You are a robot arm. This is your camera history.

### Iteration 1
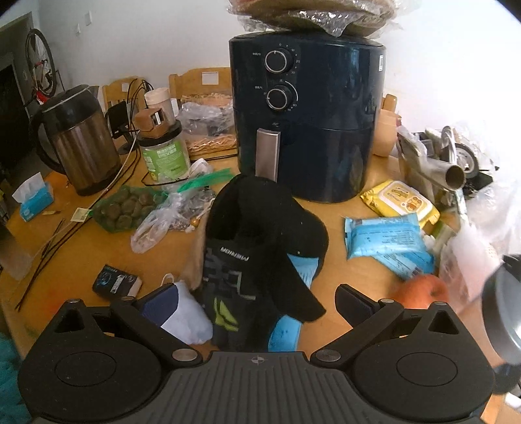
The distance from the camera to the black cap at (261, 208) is 0.273 m.

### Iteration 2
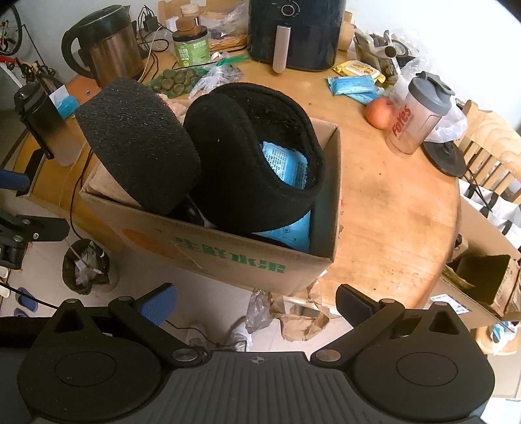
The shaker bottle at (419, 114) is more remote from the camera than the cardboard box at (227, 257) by 0.102 m.
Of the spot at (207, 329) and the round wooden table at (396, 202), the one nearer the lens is the round wooden table at (396, 202).
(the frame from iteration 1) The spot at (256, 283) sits 0.241 m from the camera.
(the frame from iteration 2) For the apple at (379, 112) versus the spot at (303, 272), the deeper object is the apple at (379, 112).
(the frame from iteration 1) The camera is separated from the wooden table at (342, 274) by 0.317 m.
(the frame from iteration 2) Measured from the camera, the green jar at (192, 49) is 0.490 m away.
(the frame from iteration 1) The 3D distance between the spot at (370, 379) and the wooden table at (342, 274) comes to 0.286 m.
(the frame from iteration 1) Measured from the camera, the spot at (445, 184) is 0.239 m away.
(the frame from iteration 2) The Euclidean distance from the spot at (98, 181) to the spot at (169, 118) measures 0.133 m.
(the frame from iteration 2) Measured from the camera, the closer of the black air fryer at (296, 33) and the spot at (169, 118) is the spot at (169, 118).
